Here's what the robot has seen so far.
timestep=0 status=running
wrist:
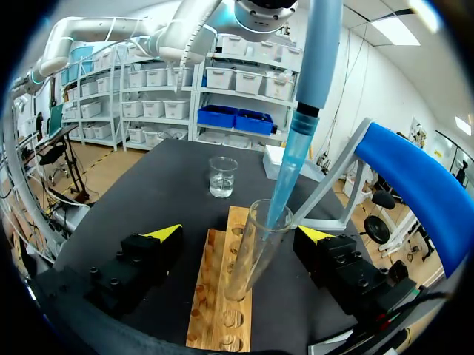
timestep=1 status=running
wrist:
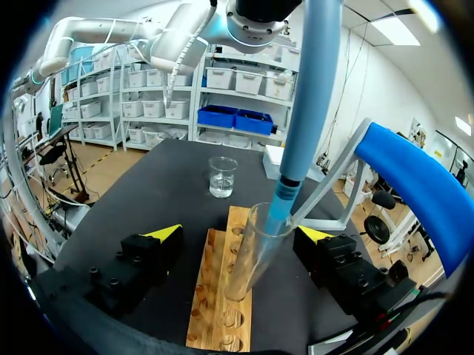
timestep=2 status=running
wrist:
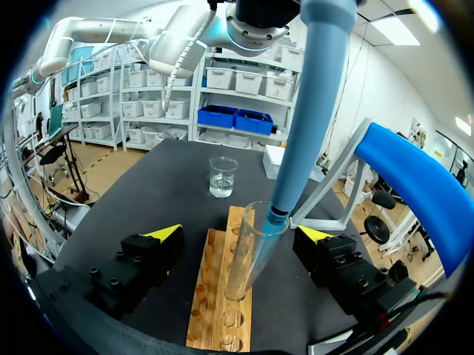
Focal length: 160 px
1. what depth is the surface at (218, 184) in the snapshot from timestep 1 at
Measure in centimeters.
approximately 35.9 centimetres
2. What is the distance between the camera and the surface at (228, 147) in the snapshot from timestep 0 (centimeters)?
approximately 65.3 centimetres
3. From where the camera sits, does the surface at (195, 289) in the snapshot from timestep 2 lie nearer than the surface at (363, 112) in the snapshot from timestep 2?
yes
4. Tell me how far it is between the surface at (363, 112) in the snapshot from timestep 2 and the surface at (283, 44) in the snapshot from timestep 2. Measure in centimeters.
approximately 173.1 centimetres
